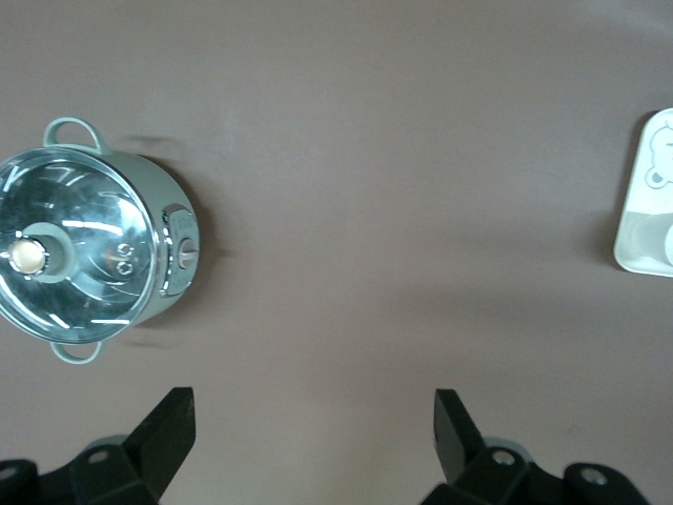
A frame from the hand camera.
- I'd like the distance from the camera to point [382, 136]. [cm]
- Looks like 57.2 cm.
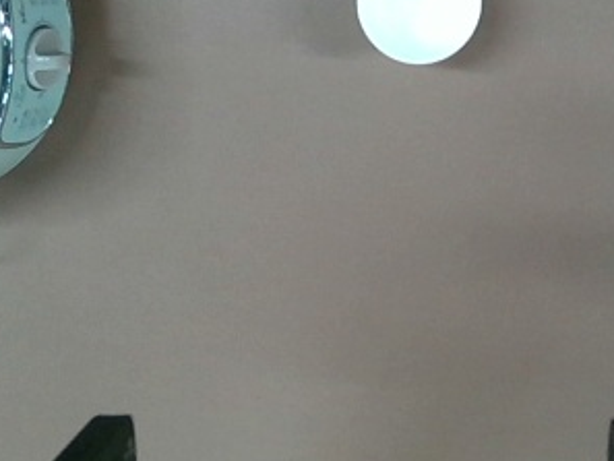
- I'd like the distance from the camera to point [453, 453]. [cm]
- Looks like 65.6 cm.
